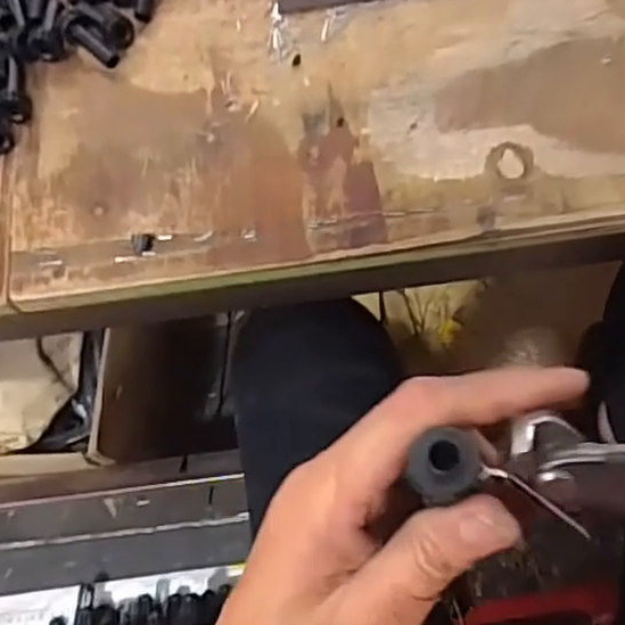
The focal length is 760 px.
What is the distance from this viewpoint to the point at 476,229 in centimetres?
40.0

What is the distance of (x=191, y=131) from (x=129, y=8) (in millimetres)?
90

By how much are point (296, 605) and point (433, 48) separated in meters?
0.343

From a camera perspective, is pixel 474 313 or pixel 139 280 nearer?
pixel 139 280

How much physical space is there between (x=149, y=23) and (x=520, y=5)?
220 millimetres

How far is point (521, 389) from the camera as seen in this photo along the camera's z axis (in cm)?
20.0

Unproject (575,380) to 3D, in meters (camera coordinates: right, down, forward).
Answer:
(0.072, 0.019, 0.199)

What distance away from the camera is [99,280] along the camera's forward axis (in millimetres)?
427

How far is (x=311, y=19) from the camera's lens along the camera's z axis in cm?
46.9

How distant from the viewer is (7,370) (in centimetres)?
91.8

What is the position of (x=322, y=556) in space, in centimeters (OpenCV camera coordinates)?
(0.3, 6.9, 20.8)

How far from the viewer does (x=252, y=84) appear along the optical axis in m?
0.458

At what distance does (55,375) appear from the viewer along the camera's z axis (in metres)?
0.963

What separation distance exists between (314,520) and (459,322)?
0.951 metres

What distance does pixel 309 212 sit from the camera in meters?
0.421

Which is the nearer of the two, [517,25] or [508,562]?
[517,25]

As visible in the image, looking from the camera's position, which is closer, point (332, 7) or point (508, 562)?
point (332, 7)

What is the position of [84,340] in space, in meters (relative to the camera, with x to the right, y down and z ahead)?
(-0.279, 0.039, 0.987)

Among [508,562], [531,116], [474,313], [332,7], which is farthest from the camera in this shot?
[474,313]

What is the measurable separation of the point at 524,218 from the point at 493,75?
92mm

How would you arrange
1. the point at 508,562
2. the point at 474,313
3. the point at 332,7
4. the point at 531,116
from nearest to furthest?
the point at 531,116
the point at 332,7
the point at 508,562
the point at 474,313

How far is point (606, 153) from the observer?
15.92 inches

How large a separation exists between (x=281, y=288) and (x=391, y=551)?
0.937ft
